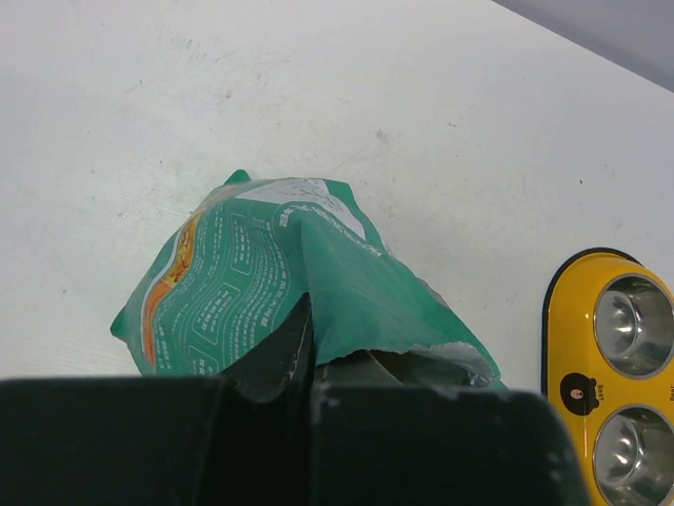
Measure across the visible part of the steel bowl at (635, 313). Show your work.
Actual span ≈ 13.4 cm
Edge pixels: (633, 275), (633, 376)
Apparent span = 376 - 275 = 101 px
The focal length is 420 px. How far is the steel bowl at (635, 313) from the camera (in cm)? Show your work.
Distance from the camera = focal length × actual span / apparent span = 420 × 13.4 / 101 = 55.7 cm
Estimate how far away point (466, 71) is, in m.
0.566
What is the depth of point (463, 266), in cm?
54.0
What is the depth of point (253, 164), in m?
0.486
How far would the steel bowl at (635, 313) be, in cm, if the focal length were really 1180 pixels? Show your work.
Distance from the camera = focal length × actual span / apparent span = 1180 × 13.4 / 101 = 156.6 cm
